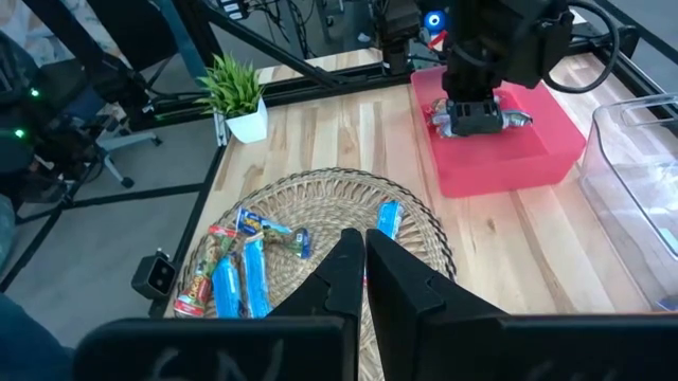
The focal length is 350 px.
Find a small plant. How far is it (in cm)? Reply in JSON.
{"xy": [231, 84], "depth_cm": 59.6}
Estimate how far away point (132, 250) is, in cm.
167.0
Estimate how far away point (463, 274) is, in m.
0.412
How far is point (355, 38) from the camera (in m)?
2.347
